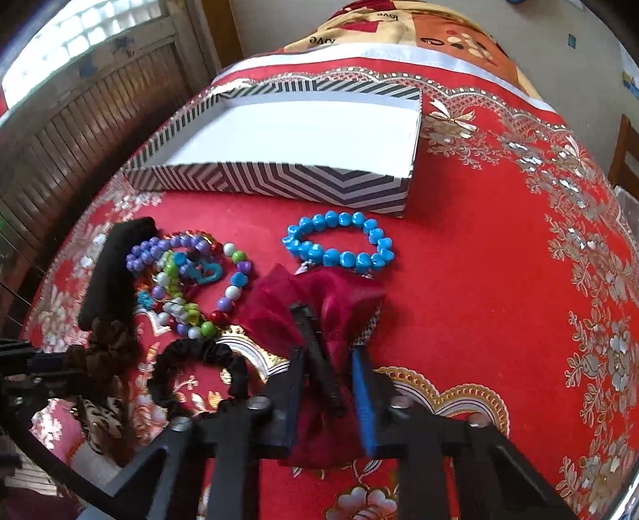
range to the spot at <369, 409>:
7.2 centimeters.
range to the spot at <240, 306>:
15.2 centimeters.
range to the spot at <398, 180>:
15.0 centimeters.
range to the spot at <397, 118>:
27.4 centimeters.
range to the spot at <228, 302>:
14.7 centimeters.
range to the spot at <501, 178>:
20.2 centimeters.
